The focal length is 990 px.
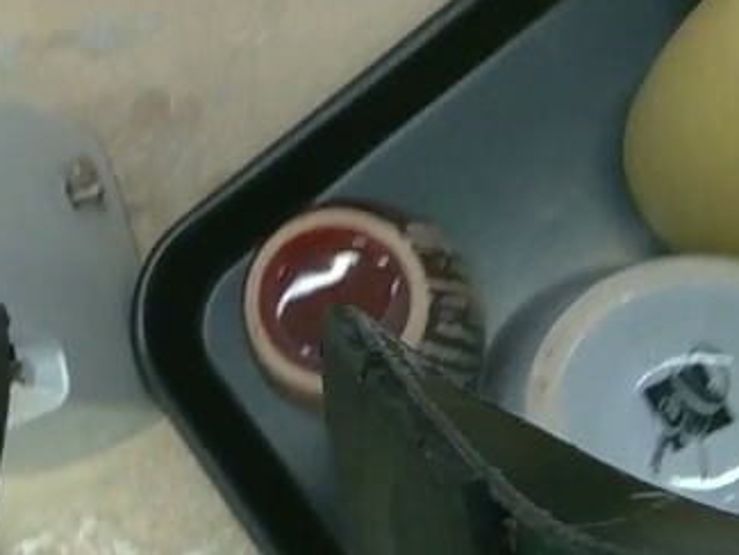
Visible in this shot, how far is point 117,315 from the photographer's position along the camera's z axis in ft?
0.955

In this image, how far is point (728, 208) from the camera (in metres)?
0.251

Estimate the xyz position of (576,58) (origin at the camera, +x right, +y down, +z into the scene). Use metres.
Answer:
(0.061, -0.067, 0.314)

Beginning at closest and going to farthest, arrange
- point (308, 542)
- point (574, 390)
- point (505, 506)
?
1. point (505, 506)
2. point (574, 390)
3. point (308, 542)

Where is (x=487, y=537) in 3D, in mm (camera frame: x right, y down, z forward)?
(8, 19, 78)

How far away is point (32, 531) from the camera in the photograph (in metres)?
0.316

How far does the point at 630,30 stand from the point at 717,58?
0.096m

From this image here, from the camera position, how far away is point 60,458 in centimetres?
30.6

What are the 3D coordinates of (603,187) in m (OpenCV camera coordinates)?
(0.067, -0.027, 0.310)

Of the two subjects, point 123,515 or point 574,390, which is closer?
point 574,390

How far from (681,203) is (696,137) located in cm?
3.3

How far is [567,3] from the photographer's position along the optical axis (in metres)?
0.316

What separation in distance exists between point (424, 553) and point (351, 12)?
0.257 metres

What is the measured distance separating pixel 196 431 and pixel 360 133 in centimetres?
10.3

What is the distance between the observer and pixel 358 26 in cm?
32.3

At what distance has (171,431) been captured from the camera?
0.316 metres

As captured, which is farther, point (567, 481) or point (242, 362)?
point (242, 362)

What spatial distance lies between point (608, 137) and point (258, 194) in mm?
105

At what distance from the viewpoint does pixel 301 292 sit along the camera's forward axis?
0.227 meters

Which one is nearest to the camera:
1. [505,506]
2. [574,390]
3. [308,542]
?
[505,506]

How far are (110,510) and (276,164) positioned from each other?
124 millimetres

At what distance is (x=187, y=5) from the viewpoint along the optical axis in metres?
0.330

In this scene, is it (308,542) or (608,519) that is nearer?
(608,519)
